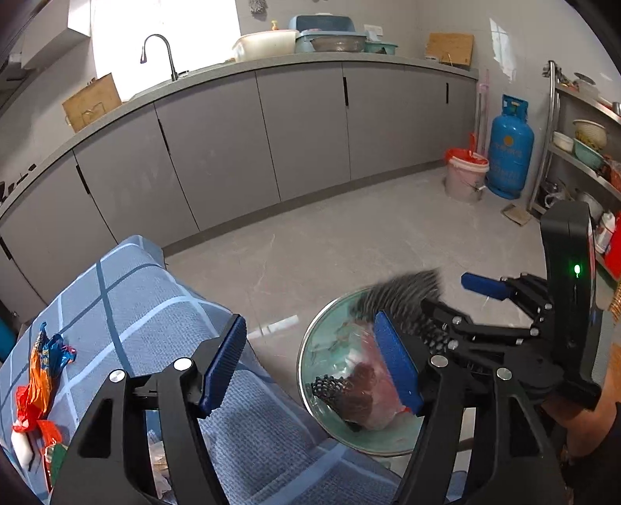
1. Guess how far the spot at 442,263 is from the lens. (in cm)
87.2 centimetres
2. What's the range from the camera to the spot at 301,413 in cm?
17.2 centimetres
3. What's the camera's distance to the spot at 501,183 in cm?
114.9 centimetres
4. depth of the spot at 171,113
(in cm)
72.1 centimetres
